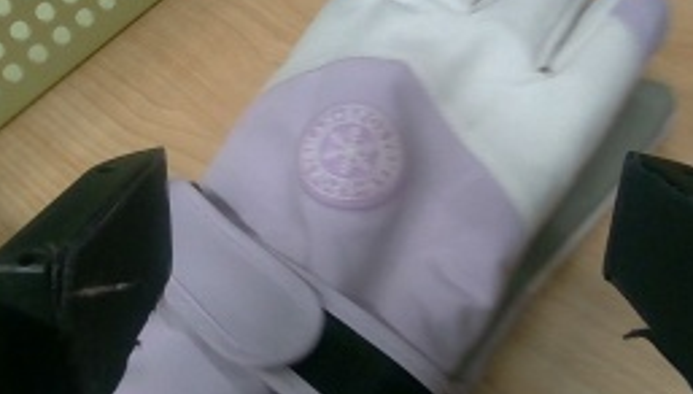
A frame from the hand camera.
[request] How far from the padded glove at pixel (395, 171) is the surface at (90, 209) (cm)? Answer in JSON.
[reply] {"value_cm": 9.1}
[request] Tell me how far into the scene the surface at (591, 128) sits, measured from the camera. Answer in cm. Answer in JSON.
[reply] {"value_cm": 16.4}
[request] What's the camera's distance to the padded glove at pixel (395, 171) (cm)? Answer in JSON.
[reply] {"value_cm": 15.4}
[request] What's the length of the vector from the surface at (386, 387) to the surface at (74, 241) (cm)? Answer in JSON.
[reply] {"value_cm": 8.9}
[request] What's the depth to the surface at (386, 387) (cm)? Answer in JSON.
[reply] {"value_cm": 13.7}
